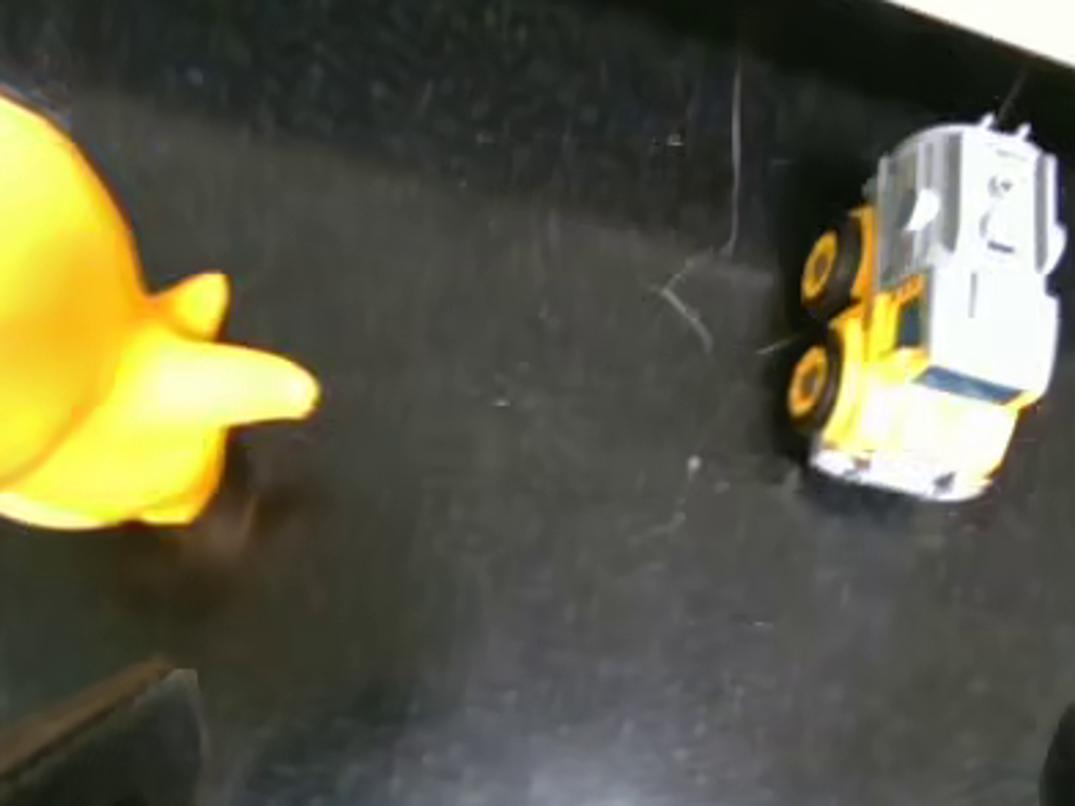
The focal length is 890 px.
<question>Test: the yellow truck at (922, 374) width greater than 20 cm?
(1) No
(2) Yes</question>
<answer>(1) No</answer>
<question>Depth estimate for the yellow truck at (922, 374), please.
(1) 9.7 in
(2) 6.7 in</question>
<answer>(1) 9.7 in</answer>
